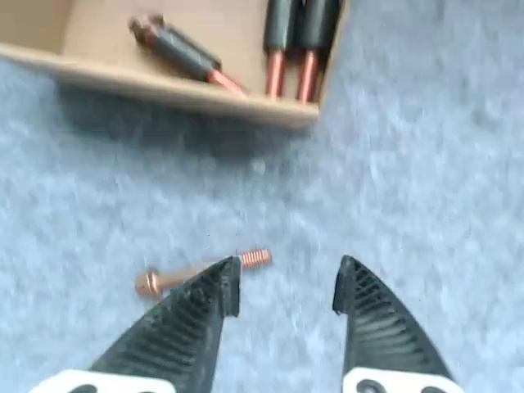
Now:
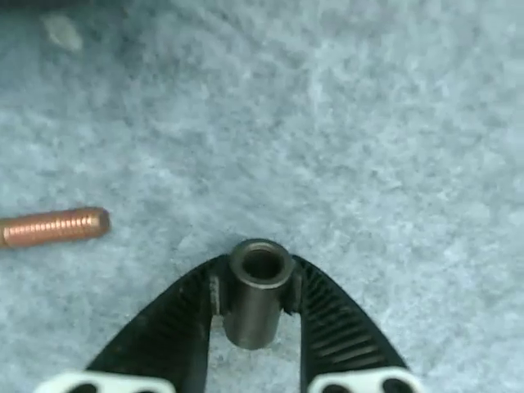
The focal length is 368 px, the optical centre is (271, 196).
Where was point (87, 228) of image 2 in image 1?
[264, 257]
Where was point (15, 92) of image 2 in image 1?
[232, 193]
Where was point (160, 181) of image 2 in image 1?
[301, 227]
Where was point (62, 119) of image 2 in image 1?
[252, 203]
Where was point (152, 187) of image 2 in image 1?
[294, 232]
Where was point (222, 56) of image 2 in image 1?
[325, 164]
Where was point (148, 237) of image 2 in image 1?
[292, 262]
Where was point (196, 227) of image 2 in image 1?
[318, 252]
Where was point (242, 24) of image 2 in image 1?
[333, 150]
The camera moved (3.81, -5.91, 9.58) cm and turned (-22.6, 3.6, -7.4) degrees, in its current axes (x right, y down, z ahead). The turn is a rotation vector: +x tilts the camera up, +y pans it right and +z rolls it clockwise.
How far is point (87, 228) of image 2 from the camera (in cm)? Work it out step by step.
Match in image 1: (264, 257)
Lens distortion: small
With the camera's turn undone = (264, 257) rotated by (22.6, -3.6, 7.4) degrees = (242, 107)
Disparity in x = 242 − 87 = 155 px
Pixels from centre = 242 − 271 = -29 px
Depth = (focal length × move right − pixels from centre × move ahead) ÷ disparity = (368 × 3.81 − (-29) × 9.58) ÷ 155 = (1402.08 − (-277.82)) ÷ 155 = 1679.9 ÷ 155 = 10.8 cm
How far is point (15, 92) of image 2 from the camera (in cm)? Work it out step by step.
Match in image 1: (232, 193)
Lens distortion: small
With the camera's turn undone = (232, 193) rotated by (22.6, -3.6, 7.4) degrees = (214, 31)
Disparity in x = 214 − 15 = 199 px
Pixels from centre = 214 − 271 = -57 px
Depth = (focal length × move right − pixels from centre × move ahead) ÷ disparity = (368 × 3.81 − (-57) × 9.58) ÷ 199 = (1402.08 − (-546.06)) ÷ 199 = 1948.14 ÷ 199 = 9.8 cm
